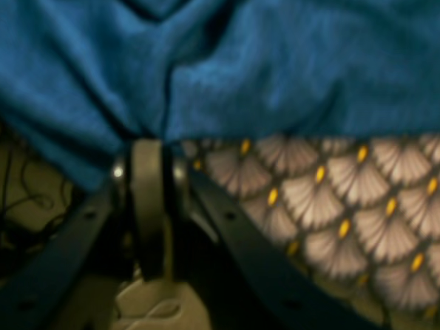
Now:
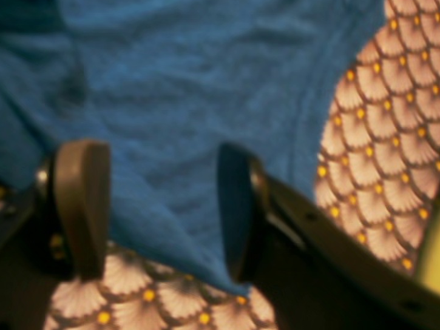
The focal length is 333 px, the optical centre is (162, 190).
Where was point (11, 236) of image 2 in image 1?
on the gripper
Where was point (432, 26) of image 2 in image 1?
out of view
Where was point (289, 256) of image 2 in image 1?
on the gripper
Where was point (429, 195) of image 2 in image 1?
out of view
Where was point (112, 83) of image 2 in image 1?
out of view
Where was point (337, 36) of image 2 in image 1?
out of view
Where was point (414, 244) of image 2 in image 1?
out of view
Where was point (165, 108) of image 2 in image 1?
out of view
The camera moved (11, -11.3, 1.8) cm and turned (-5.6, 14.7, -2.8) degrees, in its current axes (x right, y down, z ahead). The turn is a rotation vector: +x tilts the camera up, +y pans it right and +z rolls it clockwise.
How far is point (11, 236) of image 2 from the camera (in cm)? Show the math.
Same point in image 1: it moves with the camera, so can't triangulate
Depth ≈ 7.3 cm
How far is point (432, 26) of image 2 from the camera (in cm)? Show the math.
Same point in image 1: out of view, so can't triangulate
Depth ≈ 26.4 cm
